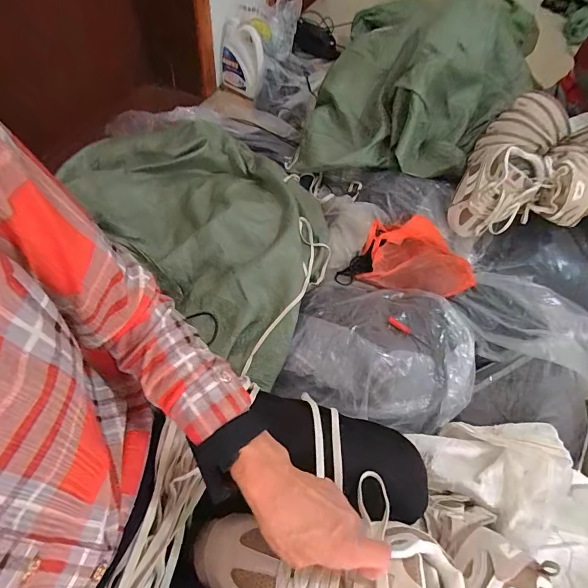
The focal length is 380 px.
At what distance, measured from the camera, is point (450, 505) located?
0.599 meters

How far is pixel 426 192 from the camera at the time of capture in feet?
3.185

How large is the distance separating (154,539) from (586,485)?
2.564 feet

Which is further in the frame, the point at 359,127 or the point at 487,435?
the point at 359,127

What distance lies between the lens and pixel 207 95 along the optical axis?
1491 mm

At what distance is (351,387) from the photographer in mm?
704

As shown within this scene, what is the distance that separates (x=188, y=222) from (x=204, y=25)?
91.5 centimetres

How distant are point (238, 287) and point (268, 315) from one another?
0.268 feet

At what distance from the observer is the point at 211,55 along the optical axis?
142.2 centimetres

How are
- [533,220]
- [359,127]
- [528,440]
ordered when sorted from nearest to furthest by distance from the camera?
[528,440] < [533,220] < [359,127]

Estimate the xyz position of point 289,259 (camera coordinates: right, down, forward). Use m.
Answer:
(-0.010, -0.072, 0.783)

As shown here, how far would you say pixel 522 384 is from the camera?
74.9 cm

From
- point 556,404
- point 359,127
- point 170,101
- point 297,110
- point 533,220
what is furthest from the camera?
point 170,101

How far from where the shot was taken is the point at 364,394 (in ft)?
2.301

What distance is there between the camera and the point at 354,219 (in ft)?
3.070

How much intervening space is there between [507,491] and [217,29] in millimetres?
1610

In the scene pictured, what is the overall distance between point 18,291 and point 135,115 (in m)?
1.065

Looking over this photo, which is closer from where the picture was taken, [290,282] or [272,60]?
[290,282]

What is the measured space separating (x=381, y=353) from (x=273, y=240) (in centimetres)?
33.8

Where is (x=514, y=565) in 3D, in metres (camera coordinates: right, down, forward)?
(0.238, 0.292, 0.406)

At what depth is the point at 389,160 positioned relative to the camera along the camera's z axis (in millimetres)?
1048

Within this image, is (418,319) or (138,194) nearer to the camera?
(418,319)

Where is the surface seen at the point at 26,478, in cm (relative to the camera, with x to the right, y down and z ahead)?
(-13.5, 9.4, 19.4)
